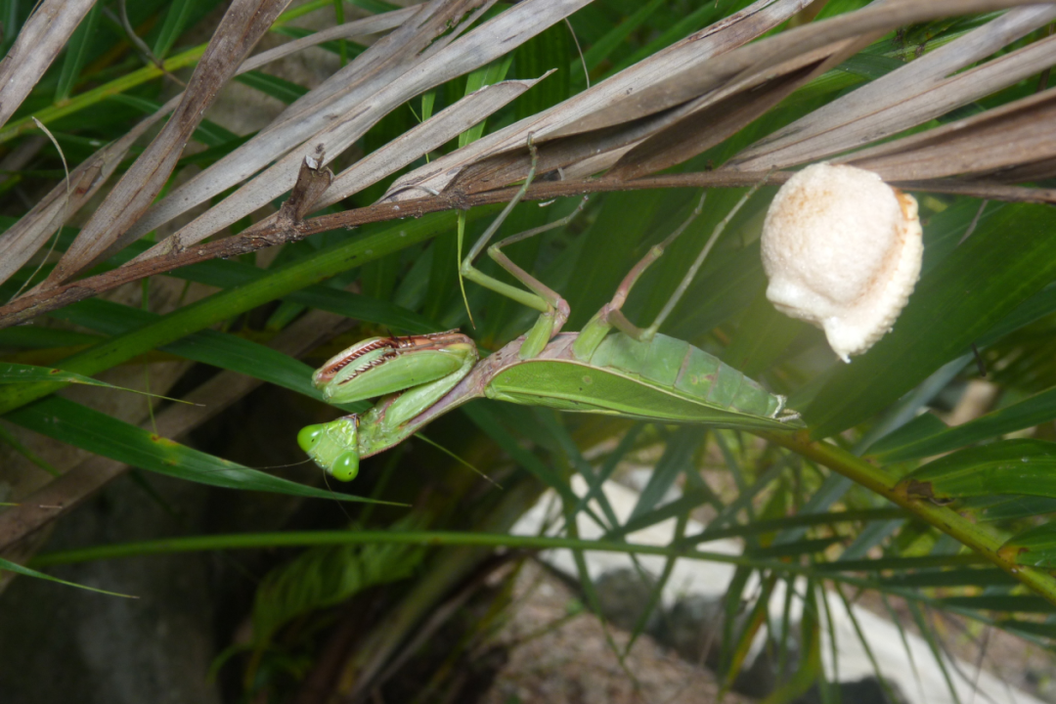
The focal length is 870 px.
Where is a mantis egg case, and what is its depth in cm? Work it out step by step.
Location: (842, 252)
Opposite edges: (825, 163), (860, 352)
Size in the image = √((860 - 825)² + (352 - 163)²) = 192 px
True size ≈ 2.2 cm
Depth = focal length × true size / size in the image = 870 × 2.2 / 192 = 10.0 cm
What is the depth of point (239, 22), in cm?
12.0
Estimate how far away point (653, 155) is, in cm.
11.2
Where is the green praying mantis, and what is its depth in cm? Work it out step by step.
Location: (535, 367)
Opposite edges: (319, 387), (779, 396)
Size in the image = √((779 - 319)² + (396 - 387)²) = 460 px
True size ≈ 7.6 cm
Depth = focal length × true size / size in the image = 870 × 7.6 / 460 = 14.4 cm
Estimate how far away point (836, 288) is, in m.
0.102
